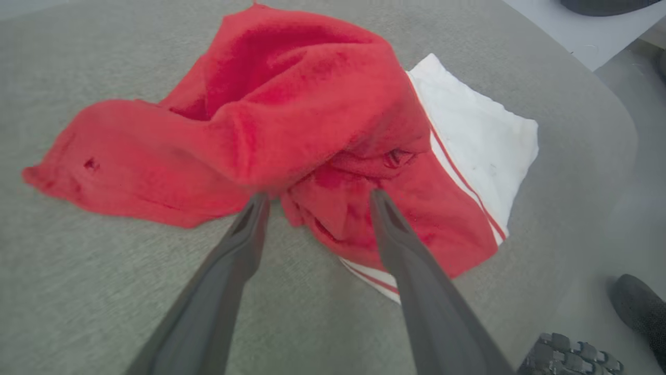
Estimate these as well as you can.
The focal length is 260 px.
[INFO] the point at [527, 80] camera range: 0.286m
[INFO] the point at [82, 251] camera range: 0.128m
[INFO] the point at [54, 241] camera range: 0.128m
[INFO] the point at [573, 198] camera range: 0.227m
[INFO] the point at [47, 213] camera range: 0.133m
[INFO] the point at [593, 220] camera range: 0.223m
